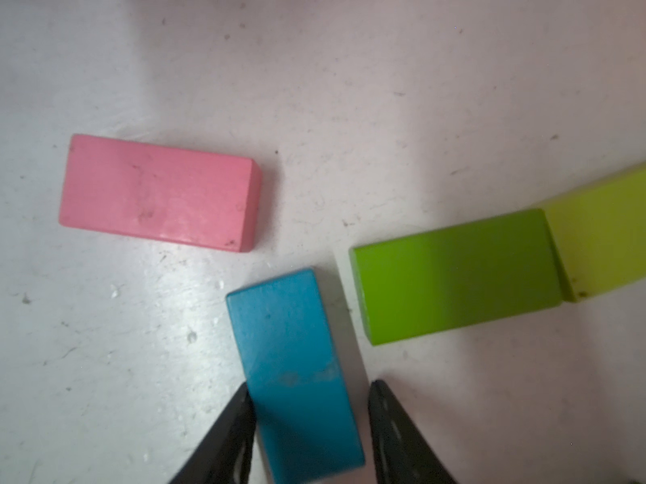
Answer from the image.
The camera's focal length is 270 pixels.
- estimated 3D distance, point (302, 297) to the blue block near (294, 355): 17 mm
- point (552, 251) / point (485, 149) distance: 39 mm
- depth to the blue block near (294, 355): 83 mm
